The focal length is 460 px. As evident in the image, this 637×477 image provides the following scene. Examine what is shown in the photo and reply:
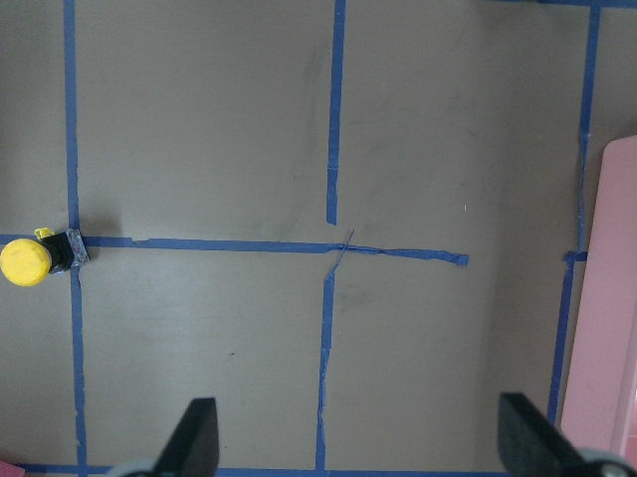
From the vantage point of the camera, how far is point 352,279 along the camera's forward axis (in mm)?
451

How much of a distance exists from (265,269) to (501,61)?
11.60 inches

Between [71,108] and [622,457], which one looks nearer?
[622,457]

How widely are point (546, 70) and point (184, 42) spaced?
33.4cm

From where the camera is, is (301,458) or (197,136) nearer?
(197,136)

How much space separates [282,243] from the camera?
44.5 centimetres

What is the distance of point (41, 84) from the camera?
41.9 cm

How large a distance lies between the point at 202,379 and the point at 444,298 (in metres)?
0.253

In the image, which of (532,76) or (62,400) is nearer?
(532,76)

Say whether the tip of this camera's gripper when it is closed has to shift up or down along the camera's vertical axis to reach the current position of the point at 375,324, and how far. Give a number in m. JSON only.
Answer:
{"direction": "down", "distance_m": 0.026}

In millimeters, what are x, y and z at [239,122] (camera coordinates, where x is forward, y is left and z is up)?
(428, 74, 109)

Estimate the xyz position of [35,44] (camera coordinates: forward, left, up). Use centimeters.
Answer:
(41.4, 25.6, 17.7)

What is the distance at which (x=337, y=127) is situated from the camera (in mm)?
431

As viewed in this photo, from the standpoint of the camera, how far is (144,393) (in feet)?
1.514

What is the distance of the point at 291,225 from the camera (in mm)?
442

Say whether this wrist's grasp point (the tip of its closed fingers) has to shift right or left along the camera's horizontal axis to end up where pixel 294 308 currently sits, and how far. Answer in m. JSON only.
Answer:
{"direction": "left", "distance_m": 0.037}

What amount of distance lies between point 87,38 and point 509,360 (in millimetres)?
505

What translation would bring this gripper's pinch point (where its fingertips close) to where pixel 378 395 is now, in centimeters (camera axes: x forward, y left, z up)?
(30.7, -4.7, -9.9)

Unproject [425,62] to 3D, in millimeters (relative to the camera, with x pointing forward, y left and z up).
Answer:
(424, -97, 164)

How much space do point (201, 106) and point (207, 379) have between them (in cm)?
26.4

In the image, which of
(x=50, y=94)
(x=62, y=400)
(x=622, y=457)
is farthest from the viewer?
(x=62, y=400)

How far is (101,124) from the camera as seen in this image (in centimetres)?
42.5

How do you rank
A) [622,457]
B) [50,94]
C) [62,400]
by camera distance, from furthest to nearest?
[62,400] → [50,94] → [622,457]

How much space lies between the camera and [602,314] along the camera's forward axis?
1.376ft

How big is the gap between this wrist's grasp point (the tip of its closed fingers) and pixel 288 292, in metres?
0.294

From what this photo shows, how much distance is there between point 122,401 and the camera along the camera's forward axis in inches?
18.20

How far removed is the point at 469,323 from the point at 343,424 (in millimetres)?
163
